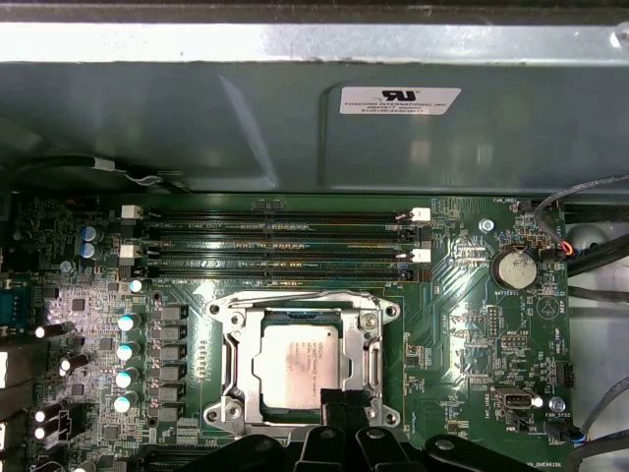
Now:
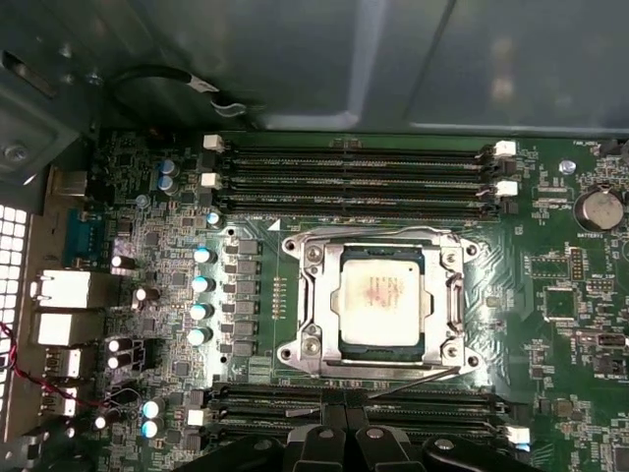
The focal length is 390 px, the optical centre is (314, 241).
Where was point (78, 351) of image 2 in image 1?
[3, 425]
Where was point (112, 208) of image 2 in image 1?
[37, 274]
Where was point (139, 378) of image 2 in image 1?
[69, 442]
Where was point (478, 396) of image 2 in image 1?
hidden
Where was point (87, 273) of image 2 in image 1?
[6, 354]
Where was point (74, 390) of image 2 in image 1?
[1, 463]
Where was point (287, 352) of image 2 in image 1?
[213, 413]
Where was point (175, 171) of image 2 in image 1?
[98, 237]
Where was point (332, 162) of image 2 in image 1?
[254, 226]
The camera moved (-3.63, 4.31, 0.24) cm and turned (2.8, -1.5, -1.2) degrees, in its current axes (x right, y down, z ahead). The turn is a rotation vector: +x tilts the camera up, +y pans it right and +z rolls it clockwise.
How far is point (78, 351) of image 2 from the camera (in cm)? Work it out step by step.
Match in image 1: (3, 425)
Lens distortion: small
Without the rotation = (3, 425) rotated by (-2.8, 1.5, 1.2) degrees = (8, 438)
Shift in y = 438 − 351 = 87 px
Pixels from centre = 438 − 241 = 197 px
Depth = (focal length × move down − pixels from centre × move ahead) ÷ shift = (390 × 4.31 − 197 × 0.24) ÷ 87 = (1680.9 − 47.28) ÷ 87 = 1633.62 ÷ 87 = 18.8 cm
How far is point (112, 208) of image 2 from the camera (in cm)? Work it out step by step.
Match in image 1: (37, 274)
Lens distortion: small
Without the rotation = (37, 274) rotated by (-2.8, 1.5, 1.2) degrees = (50, 287)
Shift in y = 287 − 208 = 79 px
Pixels from centre = 287 − 241 = 46 px
Depth = (focal length × move down − pixels from centre × move ahead) ÷ shift = (390 × 4.31 − 46 × 0.24) ÷ 79 = (1680.9 − 11.04) ÷ 79 = 1669.86 ÷ 79 = 21.1 cm
